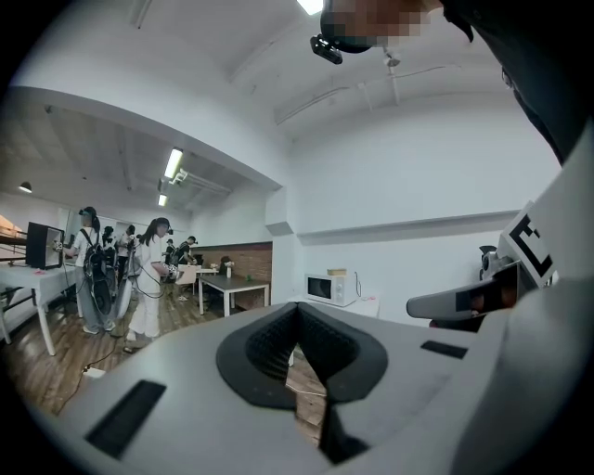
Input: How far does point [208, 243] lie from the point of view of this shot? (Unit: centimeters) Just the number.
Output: 375.3
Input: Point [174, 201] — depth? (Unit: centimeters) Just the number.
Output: 439.2
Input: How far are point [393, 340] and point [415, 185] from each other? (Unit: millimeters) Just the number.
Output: 1616
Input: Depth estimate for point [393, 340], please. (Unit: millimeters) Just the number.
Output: 50
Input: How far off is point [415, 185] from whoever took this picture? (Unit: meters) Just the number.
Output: 1.081
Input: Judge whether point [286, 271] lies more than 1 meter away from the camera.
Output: Yes.
